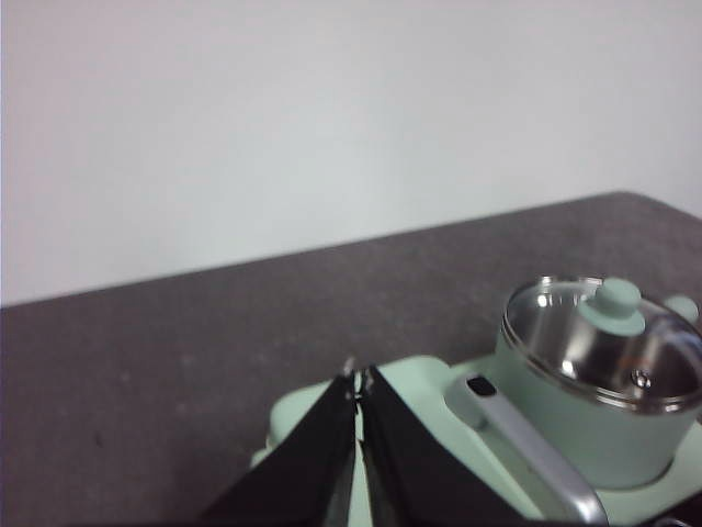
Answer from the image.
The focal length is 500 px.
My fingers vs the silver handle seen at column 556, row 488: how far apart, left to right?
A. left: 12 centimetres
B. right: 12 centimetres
B
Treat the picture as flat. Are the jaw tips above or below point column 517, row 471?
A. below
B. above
B
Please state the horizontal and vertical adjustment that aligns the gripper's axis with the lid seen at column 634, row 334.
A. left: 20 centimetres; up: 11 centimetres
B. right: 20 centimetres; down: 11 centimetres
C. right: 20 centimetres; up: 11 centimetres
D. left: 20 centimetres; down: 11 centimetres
B
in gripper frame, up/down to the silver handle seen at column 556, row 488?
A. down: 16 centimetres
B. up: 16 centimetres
A
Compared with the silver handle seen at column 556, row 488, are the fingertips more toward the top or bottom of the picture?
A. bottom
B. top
B
